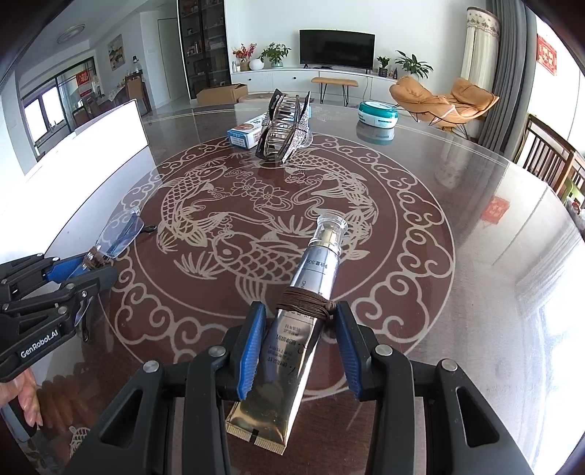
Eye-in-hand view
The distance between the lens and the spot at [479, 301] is 13.0 centimetres.
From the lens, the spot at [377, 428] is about 4.6 centimetres away.
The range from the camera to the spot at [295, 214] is 19.0 centimetres.
